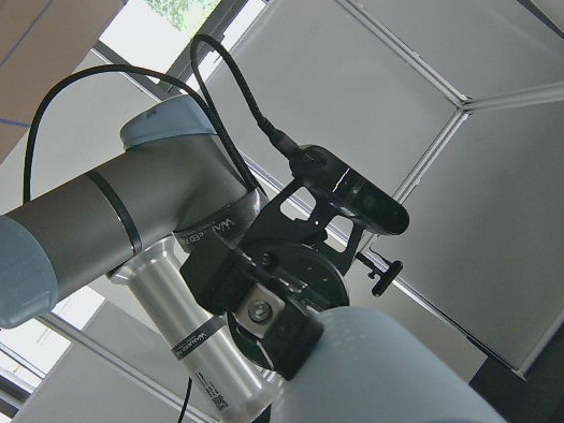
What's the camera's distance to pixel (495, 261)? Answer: 117.1 in
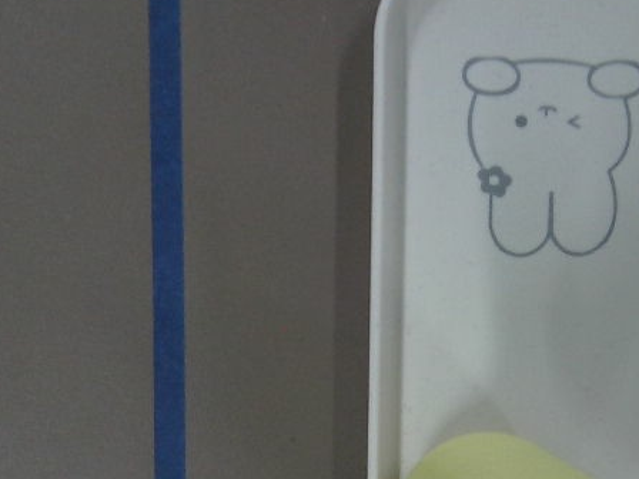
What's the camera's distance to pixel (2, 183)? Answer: 8.6 in
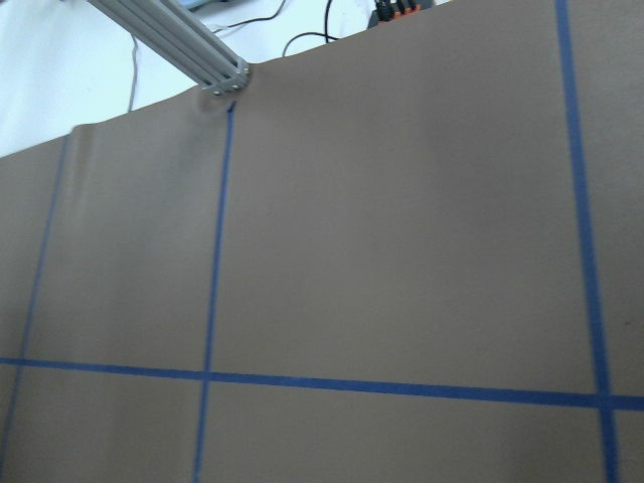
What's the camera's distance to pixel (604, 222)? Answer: 14.5 in
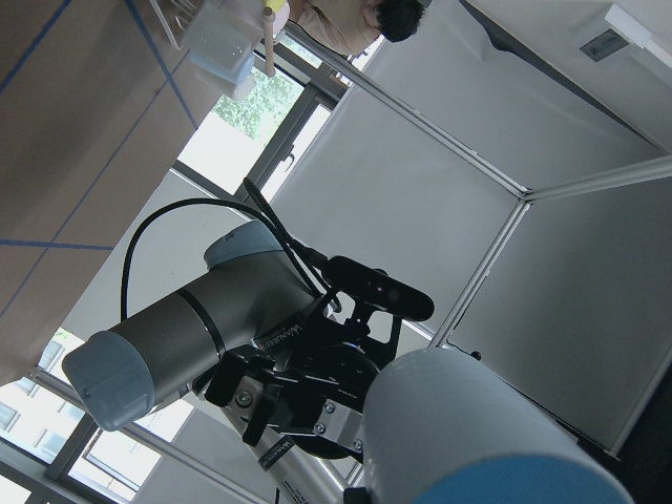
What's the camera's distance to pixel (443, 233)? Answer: 109.2 in
